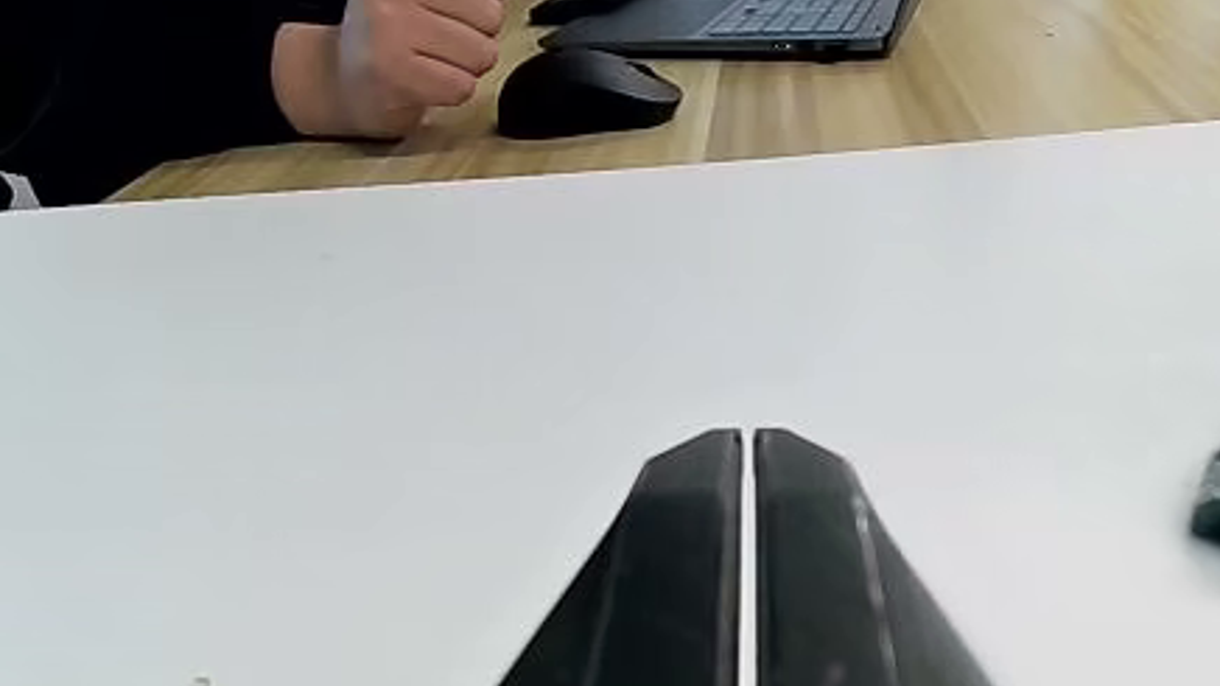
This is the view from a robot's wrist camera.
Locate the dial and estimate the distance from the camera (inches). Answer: Not in view
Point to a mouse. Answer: [591, 93]
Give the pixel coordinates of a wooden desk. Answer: [1120, 29]
